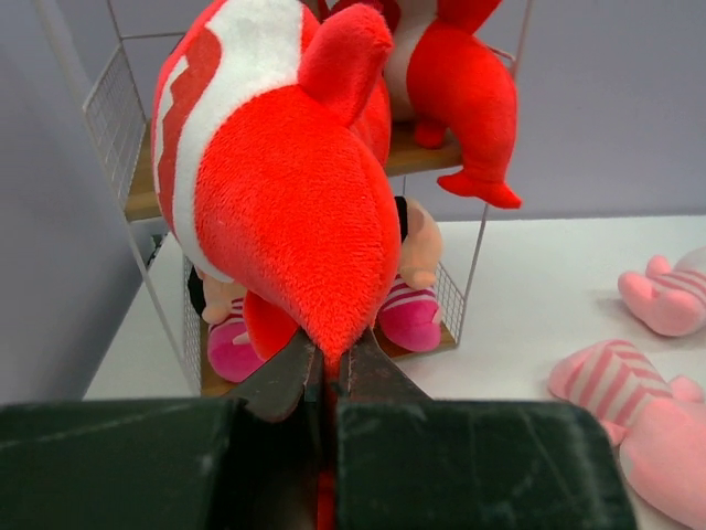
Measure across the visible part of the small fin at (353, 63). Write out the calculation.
Real size ≈ 2.3 cm
Endpoints: (312, 39), (378, 79)
Size in pixels = sqrt((378 - 312)^2 + (79 - 39)^2) = 77 px
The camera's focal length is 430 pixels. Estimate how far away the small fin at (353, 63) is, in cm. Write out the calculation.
Depth = focal length * real size / size in pixels = 430 * 2.3 / 77 = 12.8 cm
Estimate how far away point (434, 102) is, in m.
0.326
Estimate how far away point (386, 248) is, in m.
0.119
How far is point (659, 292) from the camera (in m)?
0.505
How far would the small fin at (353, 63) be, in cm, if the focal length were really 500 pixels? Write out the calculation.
Depth = focal length * real size / size in pixels = 500 * 2.3 / 77 = 14.9 cm
